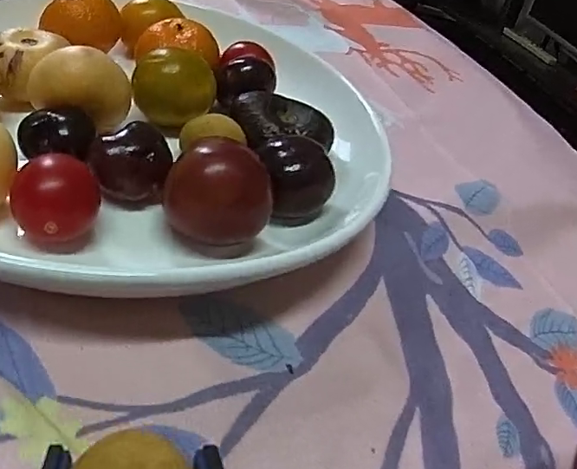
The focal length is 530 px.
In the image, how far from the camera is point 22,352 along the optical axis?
145 mm

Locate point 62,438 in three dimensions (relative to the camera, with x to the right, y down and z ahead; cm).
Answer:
(-6.1, 5.6, 12.9)

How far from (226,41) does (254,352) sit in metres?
0.22

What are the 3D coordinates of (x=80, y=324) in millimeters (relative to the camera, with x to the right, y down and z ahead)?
(-67, 28, 160)

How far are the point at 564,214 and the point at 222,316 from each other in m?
0.26

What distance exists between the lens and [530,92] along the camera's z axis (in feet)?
3.33

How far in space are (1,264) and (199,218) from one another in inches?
2.72

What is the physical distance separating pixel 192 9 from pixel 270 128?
5.53 inches

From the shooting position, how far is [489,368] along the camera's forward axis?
0.21 metres

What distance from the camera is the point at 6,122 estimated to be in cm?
22.2

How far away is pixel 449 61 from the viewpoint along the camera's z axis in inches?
18.11

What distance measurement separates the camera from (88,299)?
167mm

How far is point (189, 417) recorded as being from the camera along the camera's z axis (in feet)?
0.49

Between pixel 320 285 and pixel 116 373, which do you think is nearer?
pixel 116 373

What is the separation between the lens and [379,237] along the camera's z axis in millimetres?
243

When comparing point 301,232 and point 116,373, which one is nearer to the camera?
point 116,373

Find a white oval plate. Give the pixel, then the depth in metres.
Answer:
(369,182), 0.226 metres

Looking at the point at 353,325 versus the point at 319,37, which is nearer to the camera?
the point at 353,325
